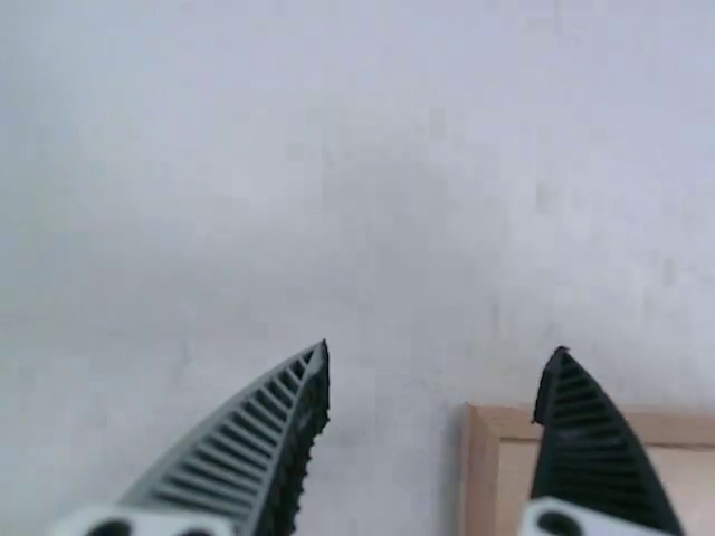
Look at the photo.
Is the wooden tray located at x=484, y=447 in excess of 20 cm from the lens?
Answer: no
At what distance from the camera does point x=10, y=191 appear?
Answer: 16.7 cm
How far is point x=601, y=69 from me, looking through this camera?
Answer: 19.3 cm
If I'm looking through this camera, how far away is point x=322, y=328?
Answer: 17.2 cm
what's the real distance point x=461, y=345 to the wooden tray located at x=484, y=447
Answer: 3.5 cm
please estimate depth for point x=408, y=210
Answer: 18.0 cm
